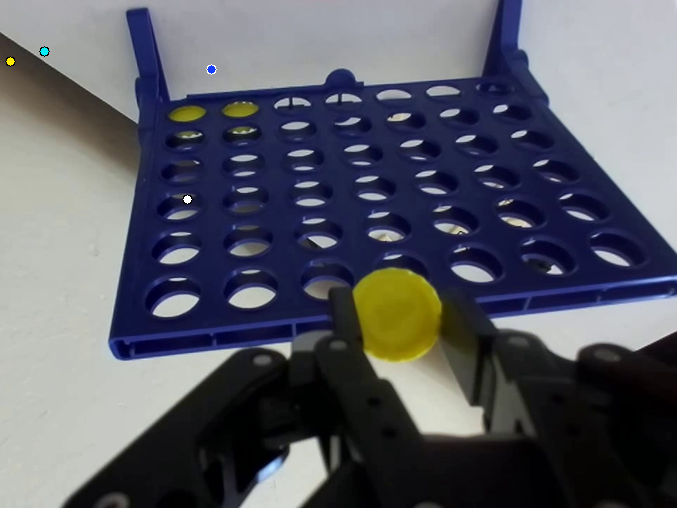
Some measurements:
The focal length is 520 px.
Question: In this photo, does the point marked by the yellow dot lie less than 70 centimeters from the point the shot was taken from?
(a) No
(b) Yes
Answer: (b) Yes

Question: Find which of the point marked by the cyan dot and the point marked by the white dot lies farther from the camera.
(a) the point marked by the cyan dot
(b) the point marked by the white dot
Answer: (a) the point marked by the cyan dot

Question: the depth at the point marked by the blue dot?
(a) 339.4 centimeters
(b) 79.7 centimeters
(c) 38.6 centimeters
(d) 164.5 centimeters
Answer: (c) 38.6 centimeters

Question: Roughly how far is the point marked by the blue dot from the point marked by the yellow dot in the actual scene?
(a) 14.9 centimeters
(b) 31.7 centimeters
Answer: (a) 14.9 centimeters

